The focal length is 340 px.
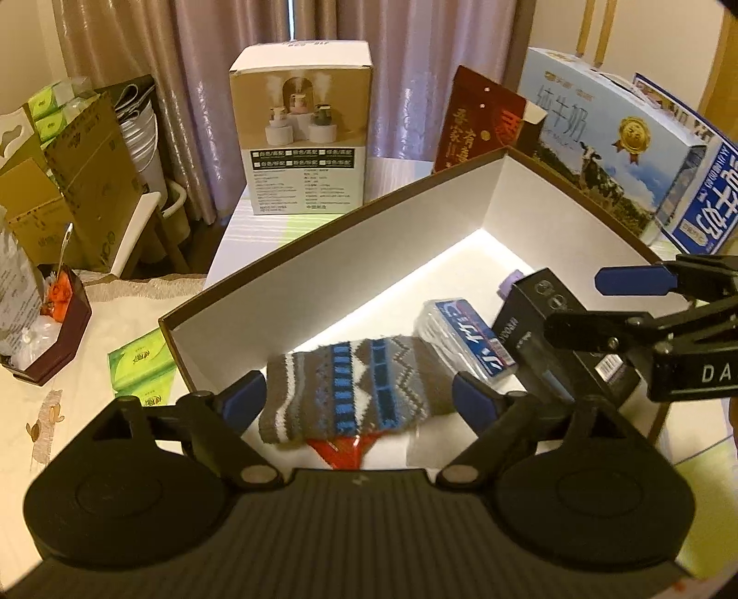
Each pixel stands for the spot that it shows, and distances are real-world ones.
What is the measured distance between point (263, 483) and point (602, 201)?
0.477 m

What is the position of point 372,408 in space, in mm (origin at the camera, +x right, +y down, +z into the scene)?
(8, 73, 208)

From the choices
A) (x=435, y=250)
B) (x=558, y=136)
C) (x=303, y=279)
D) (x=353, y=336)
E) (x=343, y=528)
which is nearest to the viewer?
(x=343, y=528)

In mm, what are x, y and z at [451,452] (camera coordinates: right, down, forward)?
(66, 116, 223)

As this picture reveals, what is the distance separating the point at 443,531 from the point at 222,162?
1.465m

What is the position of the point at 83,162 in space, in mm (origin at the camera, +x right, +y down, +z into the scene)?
(-698, -328, 610)

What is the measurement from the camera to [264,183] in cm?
35.2

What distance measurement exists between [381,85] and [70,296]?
1.159 meters

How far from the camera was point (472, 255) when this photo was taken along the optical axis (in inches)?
14.17

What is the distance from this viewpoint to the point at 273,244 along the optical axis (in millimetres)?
363

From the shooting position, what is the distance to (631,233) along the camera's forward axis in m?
0.232

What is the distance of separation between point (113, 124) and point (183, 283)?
615 millimetres

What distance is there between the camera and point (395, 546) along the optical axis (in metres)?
0.042

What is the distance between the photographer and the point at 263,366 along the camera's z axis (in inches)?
10.58

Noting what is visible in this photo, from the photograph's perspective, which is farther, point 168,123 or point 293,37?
point 168,123

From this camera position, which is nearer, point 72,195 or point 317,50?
point 317,50

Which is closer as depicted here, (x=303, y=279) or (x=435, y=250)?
(x=303, y=279)

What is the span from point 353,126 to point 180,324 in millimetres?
238

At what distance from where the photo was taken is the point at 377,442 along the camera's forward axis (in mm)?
241

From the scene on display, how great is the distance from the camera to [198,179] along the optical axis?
126.9 cm

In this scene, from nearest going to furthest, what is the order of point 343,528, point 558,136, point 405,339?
point 343,528 → point 405,339 → point 558,136

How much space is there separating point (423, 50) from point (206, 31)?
29.64 inches

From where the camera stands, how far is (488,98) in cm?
30.1
